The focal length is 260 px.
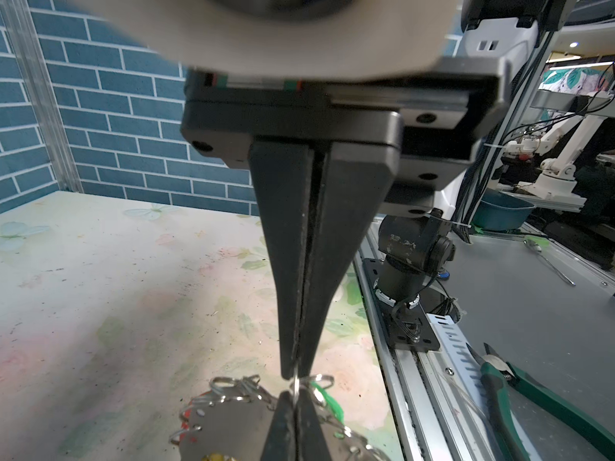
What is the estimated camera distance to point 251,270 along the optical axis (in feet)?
1.460

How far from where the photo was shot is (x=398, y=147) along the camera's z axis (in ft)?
0.209

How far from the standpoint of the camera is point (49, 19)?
1.736 ft

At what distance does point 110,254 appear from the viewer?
427mm

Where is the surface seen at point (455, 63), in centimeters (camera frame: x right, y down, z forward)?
(3.2, -3.4, 6.2)

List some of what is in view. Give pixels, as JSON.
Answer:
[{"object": "keyring", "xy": [228, 419]}]

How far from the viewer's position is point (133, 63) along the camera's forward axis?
560 mm

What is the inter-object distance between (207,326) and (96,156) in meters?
0.594

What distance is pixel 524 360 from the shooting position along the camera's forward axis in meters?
0.361

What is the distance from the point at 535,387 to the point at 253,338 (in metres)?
0.334

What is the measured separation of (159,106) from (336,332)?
1.972 feet

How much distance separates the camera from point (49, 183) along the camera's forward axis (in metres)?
0.618

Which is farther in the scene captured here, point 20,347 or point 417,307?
point 417,307

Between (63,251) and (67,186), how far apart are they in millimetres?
350

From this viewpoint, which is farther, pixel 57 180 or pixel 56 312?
pixel 57 180

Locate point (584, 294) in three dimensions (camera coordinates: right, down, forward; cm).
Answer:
(54.5, 11.9, 53.7)

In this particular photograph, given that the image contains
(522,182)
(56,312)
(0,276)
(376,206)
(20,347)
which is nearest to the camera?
(376,206)

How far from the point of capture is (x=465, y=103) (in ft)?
0.213
